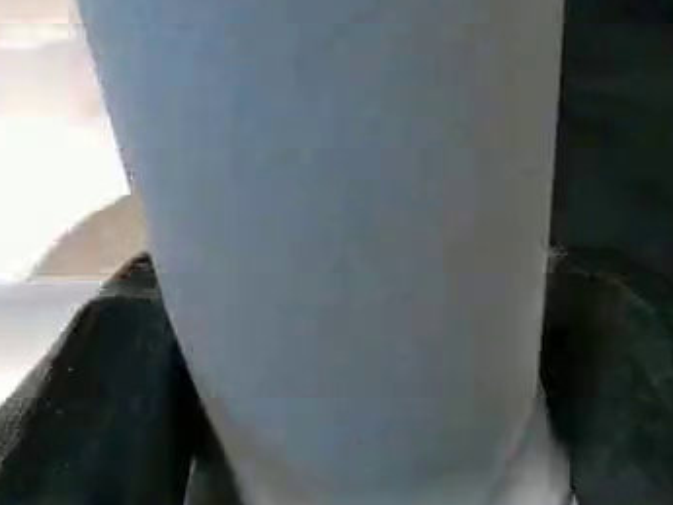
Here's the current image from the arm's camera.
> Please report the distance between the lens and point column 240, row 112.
Estimated at 6.3 cm.
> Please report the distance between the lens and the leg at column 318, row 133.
Estimated at 6.4 cm.
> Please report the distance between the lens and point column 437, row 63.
Estimated at 6.2 cm.
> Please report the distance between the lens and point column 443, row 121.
Estimated at 6.5 cm.
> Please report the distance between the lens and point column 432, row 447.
Estimated at 8.3 cm.
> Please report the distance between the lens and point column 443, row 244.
Estimated at 7.1 cm.
